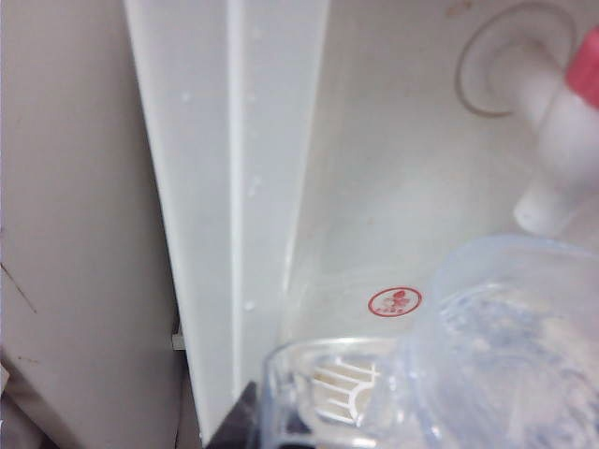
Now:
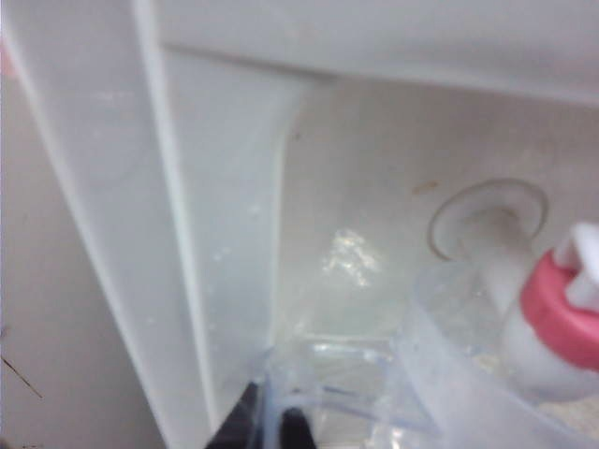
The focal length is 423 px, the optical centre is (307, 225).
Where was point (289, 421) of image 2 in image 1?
on the gripper
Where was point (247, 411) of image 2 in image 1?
on the gripper
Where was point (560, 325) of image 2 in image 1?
out of view
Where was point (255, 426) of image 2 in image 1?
on the gripper
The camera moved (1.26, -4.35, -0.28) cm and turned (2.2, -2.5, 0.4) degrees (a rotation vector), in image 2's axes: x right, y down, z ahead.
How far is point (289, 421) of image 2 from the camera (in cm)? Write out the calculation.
Same point in image 1: it moves with the camera, so can't triangulate
Estimated depth: about 8.1 cm
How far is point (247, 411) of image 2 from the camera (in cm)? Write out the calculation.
Same point in image 1: it moves with the camera, so can't triangulate
Estimated depth: about 8.3 cm
